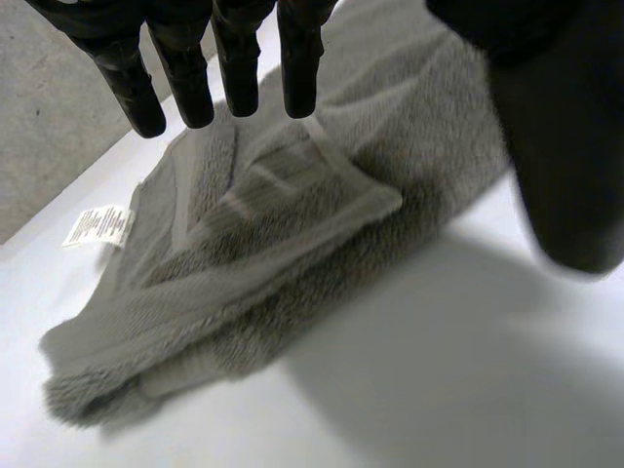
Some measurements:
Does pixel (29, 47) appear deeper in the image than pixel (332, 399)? yes
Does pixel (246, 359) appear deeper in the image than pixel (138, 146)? no
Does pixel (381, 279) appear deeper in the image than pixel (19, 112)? no
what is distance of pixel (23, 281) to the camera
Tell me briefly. It's 39.2 centimeters away.
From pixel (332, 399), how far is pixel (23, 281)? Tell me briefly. Around 40.1 centimeters.
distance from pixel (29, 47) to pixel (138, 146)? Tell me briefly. About 21.5 centimeters.
